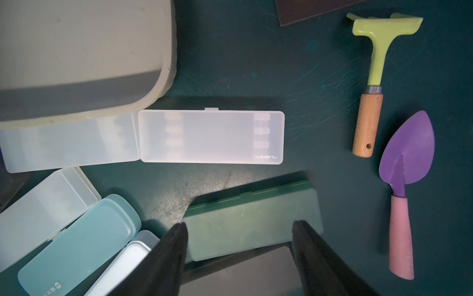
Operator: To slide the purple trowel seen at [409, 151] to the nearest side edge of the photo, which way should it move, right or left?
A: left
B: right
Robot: B
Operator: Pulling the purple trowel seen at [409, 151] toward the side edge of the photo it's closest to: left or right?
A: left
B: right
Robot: B
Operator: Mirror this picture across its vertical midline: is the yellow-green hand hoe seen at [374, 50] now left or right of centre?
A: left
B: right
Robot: A
